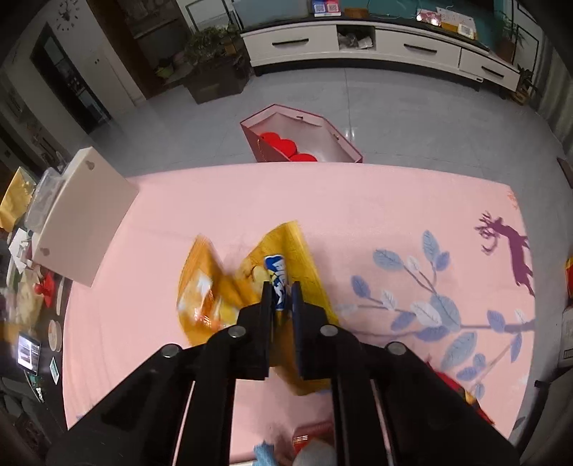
Operator: Give me the depth of point (121, 106).
Robot: About 1.830 meters from the camera.
Operator: Camera-to-yellow snack bag seen at (250, 284) range?
Robot: I'd say 0.135 meters.
Operator: does point (292, 187) exceed 0.094 meters in distance from the camera
Robot: yes
Operator: 0.13 meters — is point (235, 353) closer than that to the camera?
Robot: yes
Operator: Which is at a greater distance from the camera, point (309, 69) or point (239, 149)?
Robot: Point (309, 69) is more distant.
Operator: Which is closest to the camera between point (192, 112) and point (273, 277)?
Robot: Point (273, 277), I think.
Operator: Estimate the distance that separates point (235, 353) and the yellow snack bag seen at (250, 284).
Robot: Straight line: 0.065 meters.
